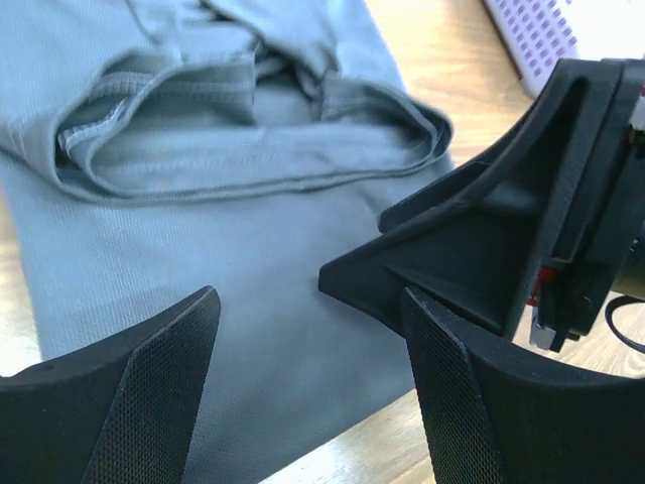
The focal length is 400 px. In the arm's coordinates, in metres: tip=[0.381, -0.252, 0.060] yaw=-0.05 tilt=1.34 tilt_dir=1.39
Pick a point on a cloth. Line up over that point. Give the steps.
Cloth: at (225, 145)
Spot straight below the gripper: (266, 320)
Offset right in the picture: about -0.032 m
Offset up in the picture: about 0.079 m
Picture right, in the arm's axes = (cos(yaw), sin(yaw)) = (cos(-0.05), sin(-0.05)) = (0.999, -0.050)
Picture up, in the arm's axes = (-sin(yaw), cos(yaw)) = (0.050, 0.999)
Move = offset right * picture right + offset up * picture up = -0.032 * (0.999, -0.050) + 0.079 * (0.050, 0.999) = (-0.028, 0.081) m
New position = tip + move = (0.381, -0.252) + (-0.028, 0.081) = (0.353, -0.171) m
Distance to move = sqrt((-0.028)^2 + 0.081^2) = 0.086 m
Lined up before the move (within 0.02 m)? 0.086 >= 0.02, so no
